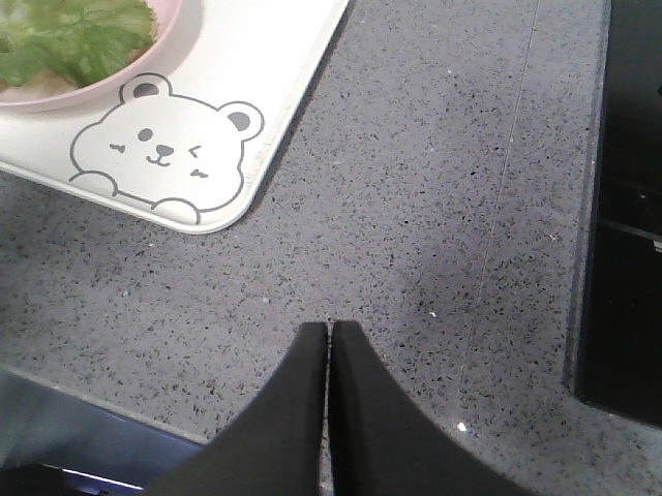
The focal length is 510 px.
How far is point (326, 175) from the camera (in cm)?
33.9
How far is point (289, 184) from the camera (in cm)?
33.4
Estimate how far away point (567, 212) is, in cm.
33.9
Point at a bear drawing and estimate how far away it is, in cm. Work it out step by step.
Location: (167, 150)
Edge pixels: (94, 122), (241, 171)
Span in the image = sqrt((241 - 94)^2 + (171 - 122)^2) = 155 px
Real span: about 10.6 cm
Distance = focal length * real span / span in the image = 510 * 10.6 / 155 = 34.9 cm
